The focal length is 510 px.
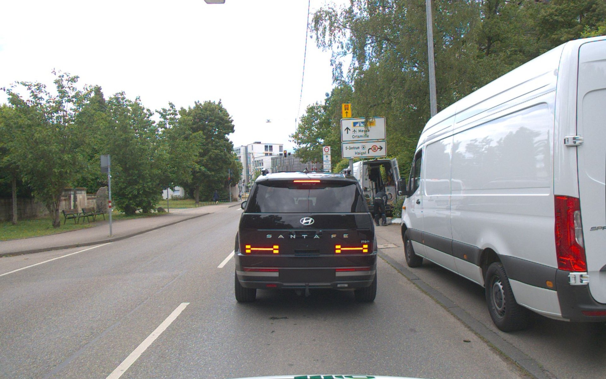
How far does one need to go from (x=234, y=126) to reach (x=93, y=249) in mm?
45133

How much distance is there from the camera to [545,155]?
4.40 meters

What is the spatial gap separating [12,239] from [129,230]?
496cm

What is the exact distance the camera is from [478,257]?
5843 mm

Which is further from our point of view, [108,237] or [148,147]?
[148,147]

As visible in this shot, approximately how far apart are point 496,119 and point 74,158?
2019 cm

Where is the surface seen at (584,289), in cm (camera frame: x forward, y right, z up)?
(390, 211, -75)

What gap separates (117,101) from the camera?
30.6 m

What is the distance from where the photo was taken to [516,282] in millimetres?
4992

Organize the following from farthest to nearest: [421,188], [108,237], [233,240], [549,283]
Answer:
[108,237] → [233,240] → [421,188] → [549,283]

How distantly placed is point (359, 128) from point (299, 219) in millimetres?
17386

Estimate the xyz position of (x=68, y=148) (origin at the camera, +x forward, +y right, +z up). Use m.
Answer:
(21.67, -10.19, 1.52)

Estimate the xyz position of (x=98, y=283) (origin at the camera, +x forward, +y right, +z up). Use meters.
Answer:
(8.74, -3.60, -1.59)

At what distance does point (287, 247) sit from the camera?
5.98m

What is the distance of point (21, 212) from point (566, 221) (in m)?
33.2

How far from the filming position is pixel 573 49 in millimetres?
4108

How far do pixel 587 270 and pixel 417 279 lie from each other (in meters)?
4.60

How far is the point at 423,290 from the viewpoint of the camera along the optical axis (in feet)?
25.2

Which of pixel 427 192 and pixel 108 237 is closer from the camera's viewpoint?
pixel 427 192

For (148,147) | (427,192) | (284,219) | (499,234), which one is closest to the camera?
(499,234)

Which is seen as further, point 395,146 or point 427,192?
point 395,146

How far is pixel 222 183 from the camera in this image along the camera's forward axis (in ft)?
233

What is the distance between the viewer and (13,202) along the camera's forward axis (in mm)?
29950
